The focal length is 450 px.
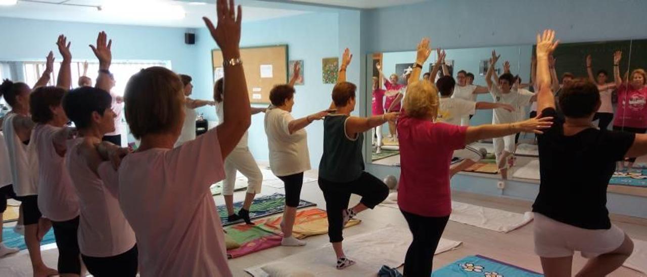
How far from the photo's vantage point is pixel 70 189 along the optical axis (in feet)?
7.66

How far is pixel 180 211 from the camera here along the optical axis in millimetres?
1256

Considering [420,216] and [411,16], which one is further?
[411,16]

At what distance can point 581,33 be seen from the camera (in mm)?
4527

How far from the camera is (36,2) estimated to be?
5715mm

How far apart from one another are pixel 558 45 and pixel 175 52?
7009 millimetres

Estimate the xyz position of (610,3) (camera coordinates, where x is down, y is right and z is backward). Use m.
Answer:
(-1.31, 2.79, -4.34)

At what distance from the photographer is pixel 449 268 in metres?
3.31

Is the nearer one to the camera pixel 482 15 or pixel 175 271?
pixel 175 271

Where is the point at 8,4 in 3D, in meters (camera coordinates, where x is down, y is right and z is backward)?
(-1.68, -3.94, -5.58)

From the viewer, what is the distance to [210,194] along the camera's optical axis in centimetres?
133

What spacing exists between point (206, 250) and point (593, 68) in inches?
181

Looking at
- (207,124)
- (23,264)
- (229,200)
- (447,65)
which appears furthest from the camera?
(207,124)

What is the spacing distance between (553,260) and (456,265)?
47.8 inches

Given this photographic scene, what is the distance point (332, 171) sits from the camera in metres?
3.11

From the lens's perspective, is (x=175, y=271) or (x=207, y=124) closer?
(x=175, y=271)

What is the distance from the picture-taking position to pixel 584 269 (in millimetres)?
2453

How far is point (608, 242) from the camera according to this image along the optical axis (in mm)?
2145

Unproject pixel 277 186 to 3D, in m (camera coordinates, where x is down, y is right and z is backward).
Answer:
(0.68, -0.65, -6.32)

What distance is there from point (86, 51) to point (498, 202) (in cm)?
722

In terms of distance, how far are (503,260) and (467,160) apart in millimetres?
1463

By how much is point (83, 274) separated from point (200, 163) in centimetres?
264

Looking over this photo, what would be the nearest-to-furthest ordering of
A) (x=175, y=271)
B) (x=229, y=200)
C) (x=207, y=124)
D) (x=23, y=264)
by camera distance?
(x=175, y=271), (x=23, y=264), (x=229, y=200), (x=207, y=124)
